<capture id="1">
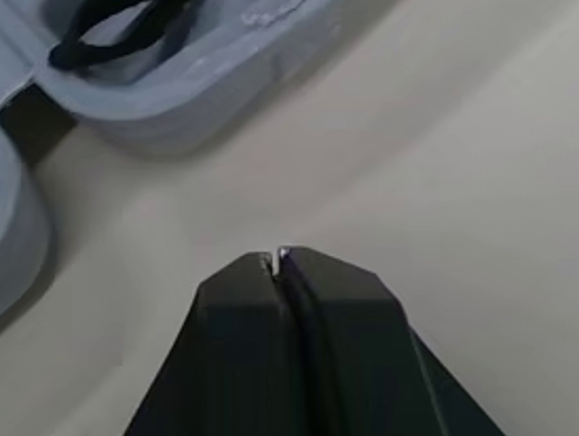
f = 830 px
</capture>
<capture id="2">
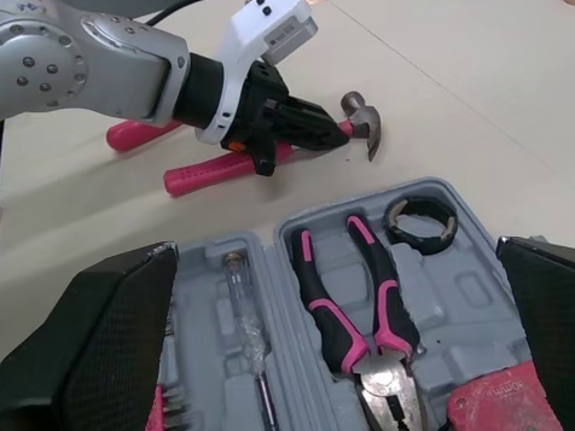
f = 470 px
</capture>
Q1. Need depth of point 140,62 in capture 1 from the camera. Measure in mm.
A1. 119 mm

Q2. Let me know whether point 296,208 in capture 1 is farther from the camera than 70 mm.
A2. Yep

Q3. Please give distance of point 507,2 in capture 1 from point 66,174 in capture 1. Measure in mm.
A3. 72 mm

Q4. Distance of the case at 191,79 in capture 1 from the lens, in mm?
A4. 109 mm

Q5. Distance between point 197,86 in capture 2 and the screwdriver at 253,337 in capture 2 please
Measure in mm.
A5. 161 mm

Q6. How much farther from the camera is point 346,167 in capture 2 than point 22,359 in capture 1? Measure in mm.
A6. 239 mm

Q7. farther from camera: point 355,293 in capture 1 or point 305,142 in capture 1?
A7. Point 305,142 in capture 1

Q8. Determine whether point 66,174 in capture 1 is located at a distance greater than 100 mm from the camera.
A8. Yep

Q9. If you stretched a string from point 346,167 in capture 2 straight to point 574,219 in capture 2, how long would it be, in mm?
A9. 154 mm

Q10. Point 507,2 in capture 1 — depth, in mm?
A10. 128 mm

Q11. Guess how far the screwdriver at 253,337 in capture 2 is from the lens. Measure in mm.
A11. 250 mm

